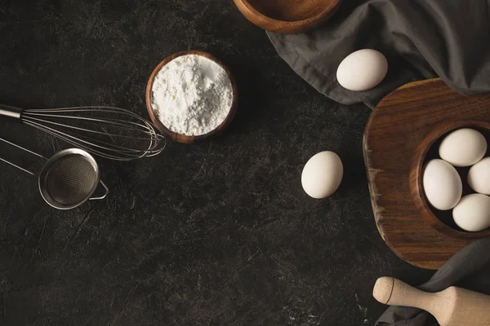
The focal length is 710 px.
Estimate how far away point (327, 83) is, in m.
0.835
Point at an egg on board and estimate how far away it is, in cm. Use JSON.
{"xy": [442, 184], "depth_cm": 73.8}
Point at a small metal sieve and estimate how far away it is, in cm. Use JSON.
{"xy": [69, 179], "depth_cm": 82.5}
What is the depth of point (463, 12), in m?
0.773
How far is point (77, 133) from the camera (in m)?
0.845
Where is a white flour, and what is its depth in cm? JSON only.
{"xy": [192, 94], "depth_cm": 79.0}
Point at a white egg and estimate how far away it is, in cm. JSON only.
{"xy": [362, 70], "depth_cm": 78.6}
